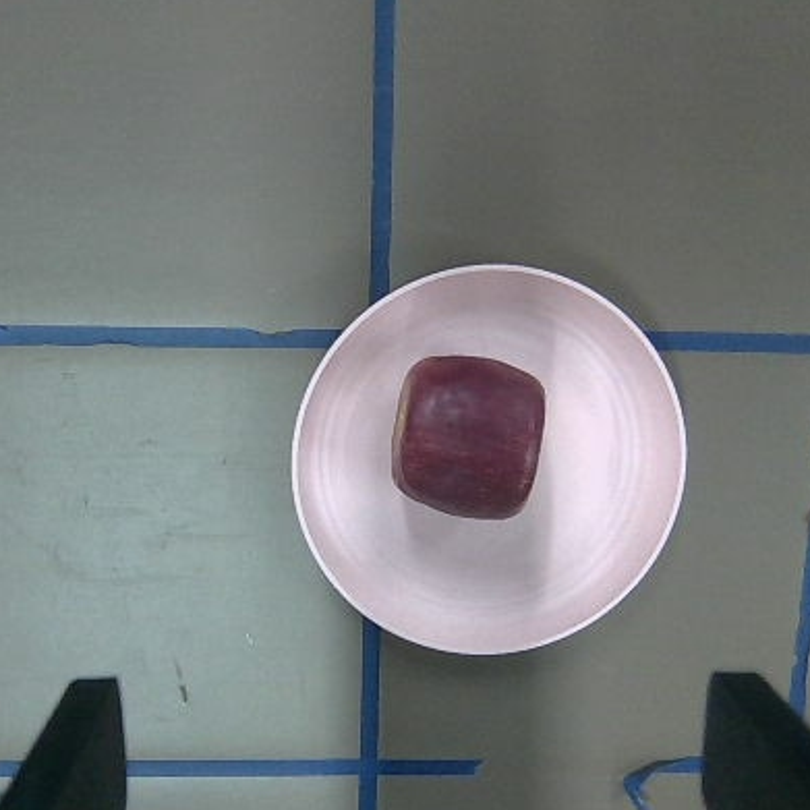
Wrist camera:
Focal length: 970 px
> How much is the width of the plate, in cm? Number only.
19.3
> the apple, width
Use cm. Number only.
6.3
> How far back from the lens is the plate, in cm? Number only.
50.5
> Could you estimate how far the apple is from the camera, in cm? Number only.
41.9
